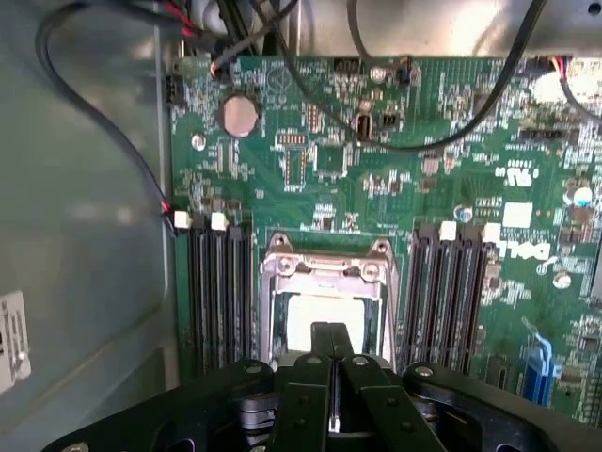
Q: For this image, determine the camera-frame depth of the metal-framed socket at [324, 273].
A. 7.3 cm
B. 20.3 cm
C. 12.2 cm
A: B. 20.3 cm
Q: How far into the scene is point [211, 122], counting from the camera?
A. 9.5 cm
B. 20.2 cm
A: B. 20.2 cm
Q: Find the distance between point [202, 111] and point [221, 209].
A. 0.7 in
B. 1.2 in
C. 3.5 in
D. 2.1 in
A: D. 2.1 in
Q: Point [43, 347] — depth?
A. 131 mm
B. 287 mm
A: A. 131 mm
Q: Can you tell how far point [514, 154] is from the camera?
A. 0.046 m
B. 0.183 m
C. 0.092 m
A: B. 0.183 m
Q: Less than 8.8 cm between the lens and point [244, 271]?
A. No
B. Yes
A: A. No
